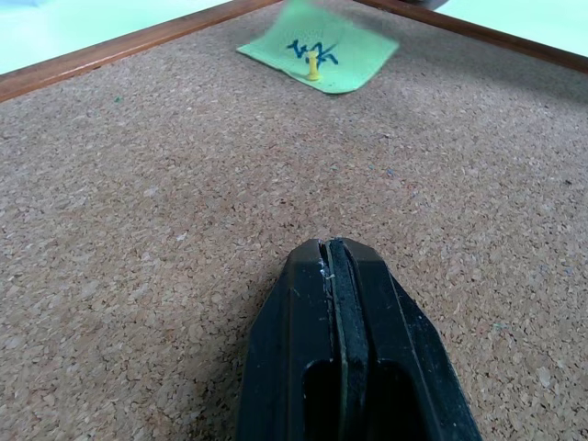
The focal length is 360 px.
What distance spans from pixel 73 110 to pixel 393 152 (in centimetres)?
13.5

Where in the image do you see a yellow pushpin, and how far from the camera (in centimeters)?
(312, 67), 18.3 centimeters

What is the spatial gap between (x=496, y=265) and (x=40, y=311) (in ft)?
0.426

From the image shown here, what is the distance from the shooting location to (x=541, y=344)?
95 millimetres

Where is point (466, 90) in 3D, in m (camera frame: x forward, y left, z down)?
(0.184, -0.088, -0.067)

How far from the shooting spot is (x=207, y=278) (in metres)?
0.102

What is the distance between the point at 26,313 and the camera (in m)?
0.092

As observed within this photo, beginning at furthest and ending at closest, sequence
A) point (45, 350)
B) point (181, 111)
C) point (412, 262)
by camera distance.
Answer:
point (181, 111), point (412, 262), point (45, 350)

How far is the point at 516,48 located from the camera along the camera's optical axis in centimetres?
22.4

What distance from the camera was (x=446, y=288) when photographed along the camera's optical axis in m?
0.105

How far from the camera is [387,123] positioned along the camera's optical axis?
0.523 ft

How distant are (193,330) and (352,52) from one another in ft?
0.575

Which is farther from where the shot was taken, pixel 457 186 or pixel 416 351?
pixel 457 186

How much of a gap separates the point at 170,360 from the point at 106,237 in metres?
0.045

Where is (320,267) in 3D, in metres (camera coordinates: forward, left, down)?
(0.077, -0.006, 0.010)

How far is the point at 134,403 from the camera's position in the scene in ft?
0.262

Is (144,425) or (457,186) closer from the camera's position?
(144,425)

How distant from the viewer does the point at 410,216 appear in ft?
0.404
